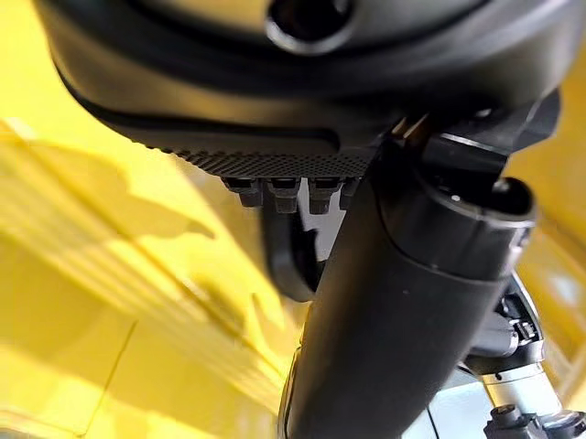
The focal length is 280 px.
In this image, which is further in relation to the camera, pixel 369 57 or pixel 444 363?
pixel 444 363

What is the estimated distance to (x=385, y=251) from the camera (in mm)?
64

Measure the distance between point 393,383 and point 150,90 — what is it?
9.3 centimetres

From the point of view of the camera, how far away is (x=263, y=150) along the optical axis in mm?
69

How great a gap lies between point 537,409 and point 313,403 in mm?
291

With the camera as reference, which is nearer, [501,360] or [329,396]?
[329,396]

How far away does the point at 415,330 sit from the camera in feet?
0.231

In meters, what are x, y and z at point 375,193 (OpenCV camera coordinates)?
(0.016, -0.009, 0.065)

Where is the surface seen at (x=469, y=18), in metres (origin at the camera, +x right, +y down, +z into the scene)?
(0.025, -0.032, 0.042)

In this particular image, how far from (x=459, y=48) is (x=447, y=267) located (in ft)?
0.135

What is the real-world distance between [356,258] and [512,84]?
0.045m

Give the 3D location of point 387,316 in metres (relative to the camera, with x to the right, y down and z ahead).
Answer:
(0.021, 0.022, 0.071)

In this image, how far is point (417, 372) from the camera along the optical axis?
0.075m

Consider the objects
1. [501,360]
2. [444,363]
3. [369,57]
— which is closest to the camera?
[369,57]

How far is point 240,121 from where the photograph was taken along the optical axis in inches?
2.36

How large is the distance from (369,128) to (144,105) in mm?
49

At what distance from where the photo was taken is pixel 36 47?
135 millimetres

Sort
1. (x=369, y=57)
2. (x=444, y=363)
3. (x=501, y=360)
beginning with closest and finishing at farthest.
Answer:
(x=369, y=57)
(x=444, y=363)
(x=501, y=360)

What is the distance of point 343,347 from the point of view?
8.2cm

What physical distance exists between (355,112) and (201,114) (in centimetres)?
3.3

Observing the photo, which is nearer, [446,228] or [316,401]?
[446,228]

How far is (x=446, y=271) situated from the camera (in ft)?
0.201

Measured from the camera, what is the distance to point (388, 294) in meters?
0.068
